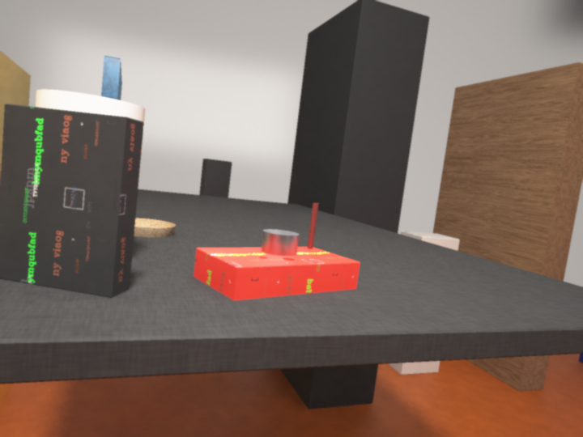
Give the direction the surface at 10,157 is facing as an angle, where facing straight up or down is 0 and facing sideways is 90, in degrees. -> 90 deg
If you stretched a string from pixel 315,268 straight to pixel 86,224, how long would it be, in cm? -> 23.2cm
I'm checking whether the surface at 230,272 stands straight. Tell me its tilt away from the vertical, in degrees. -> 0 deg
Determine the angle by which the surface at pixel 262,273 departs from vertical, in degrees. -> 0 deg
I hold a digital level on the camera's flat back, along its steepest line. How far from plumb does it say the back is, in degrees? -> 6 deg
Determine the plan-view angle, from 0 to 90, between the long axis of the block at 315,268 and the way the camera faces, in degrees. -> 52 deg
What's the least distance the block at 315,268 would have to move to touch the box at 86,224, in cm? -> 8.1cm
